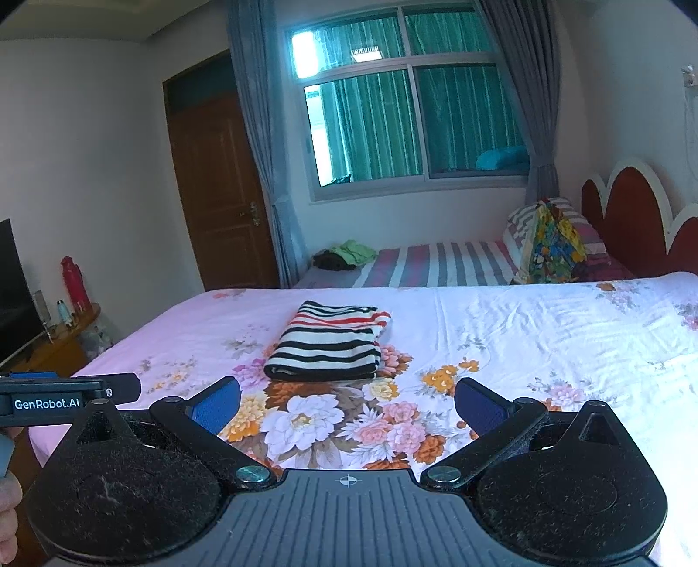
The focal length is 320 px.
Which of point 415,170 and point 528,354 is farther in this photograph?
point 415,170

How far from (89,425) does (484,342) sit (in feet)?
1.597

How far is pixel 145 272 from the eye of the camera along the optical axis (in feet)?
7.706

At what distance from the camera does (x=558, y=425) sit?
0.071m

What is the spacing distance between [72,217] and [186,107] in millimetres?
1375

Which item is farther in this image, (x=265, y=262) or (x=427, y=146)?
(x=265, y=262)

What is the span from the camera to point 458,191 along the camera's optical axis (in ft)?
6.622

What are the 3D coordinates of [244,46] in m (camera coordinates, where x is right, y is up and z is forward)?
(-0.781, 1.980, 1.892)

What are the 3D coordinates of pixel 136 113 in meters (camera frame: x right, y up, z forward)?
(-1.820, 1.629, 2.075)

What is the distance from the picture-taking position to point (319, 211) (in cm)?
230.0

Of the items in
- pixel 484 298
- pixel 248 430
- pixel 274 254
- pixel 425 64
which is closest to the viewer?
pixel 248 430

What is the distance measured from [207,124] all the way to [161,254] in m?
1.180

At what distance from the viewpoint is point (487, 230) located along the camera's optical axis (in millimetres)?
2048

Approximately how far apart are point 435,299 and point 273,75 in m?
2.294

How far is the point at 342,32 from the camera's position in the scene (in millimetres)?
1868

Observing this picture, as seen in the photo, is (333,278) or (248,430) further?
(333,278)

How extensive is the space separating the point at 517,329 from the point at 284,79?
8.097ft

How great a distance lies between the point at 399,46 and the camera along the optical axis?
5.913 feet

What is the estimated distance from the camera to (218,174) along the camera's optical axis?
2381 mm

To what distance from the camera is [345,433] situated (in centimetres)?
34.9

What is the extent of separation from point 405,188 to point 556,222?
106.7 cm

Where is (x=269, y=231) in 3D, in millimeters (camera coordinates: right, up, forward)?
(-560, 508, 2394)

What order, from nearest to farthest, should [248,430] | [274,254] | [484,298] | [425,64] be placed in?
[248,430] < [484,298] < [425,64] < [274,254]
